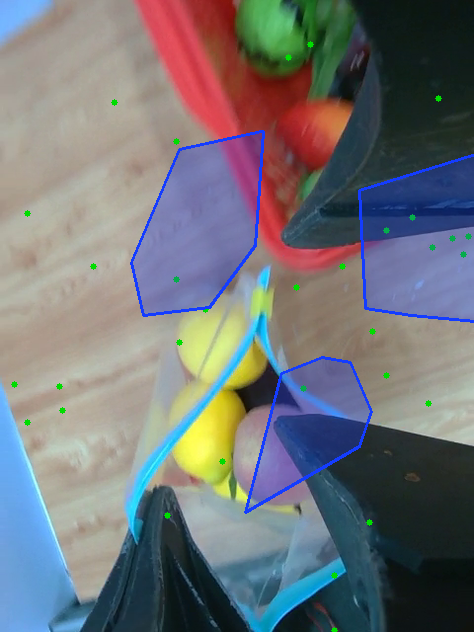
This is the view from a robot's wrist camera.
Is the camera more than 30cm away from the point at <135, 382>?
Yes
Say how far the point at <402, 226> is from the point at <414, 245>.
Approx. 34cm
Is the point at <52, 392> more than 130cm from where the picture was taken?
No
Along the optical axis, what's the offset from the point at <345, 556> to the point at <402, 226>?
Approx. 2cm
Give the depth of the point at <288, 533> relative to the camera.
Approx. 46cm
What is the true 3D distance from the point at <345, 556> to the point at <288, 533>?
Approx. 42cm
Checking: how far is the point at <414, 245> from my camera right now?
Approx. 42cm
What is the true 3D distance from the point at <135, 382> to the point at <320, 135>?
Approx. 34cm
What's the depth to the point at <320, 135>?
Approx. 29cm
